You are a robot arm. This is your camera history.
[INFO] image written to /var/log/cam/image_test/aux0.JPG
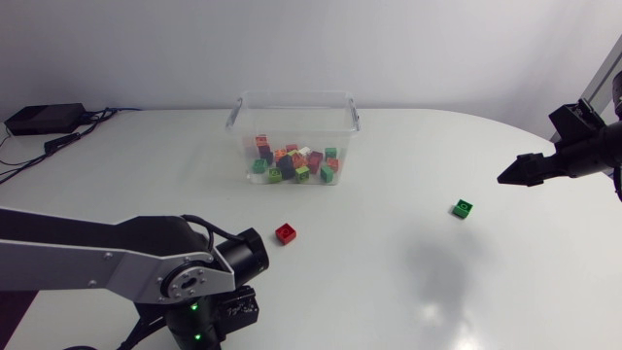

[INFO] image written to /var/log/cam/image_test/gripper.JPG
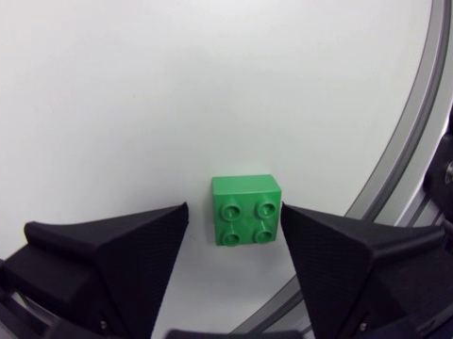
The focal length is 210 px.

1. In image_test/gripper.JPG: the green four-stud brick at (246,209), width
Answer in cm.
3.0
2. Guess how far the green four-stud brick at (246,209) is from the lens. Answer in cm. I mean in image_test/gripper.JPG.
9.7
